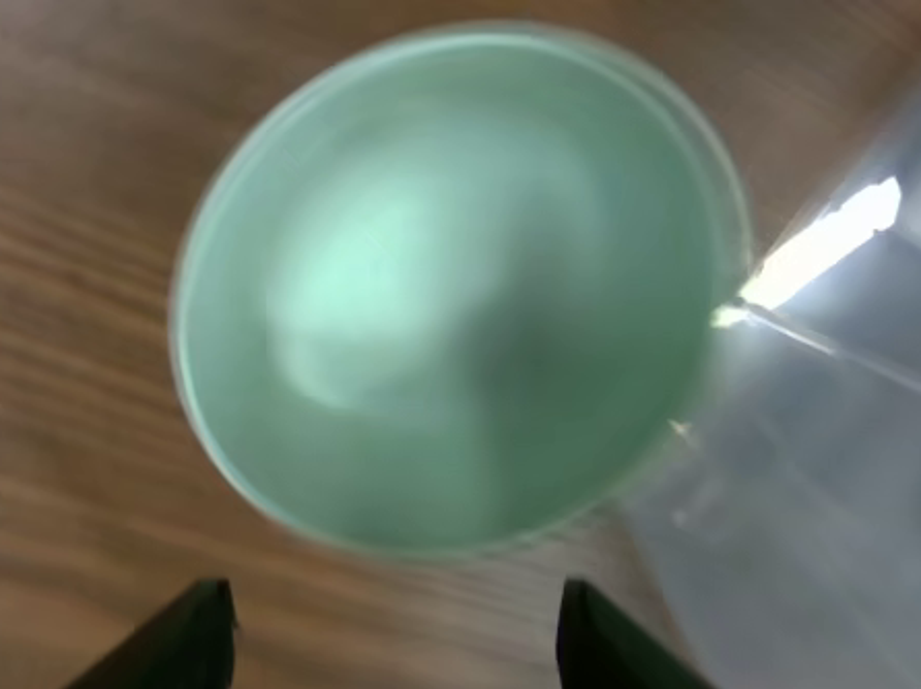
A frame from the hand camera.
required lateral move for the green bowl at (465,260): right
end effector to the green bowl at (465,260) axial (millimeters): 106
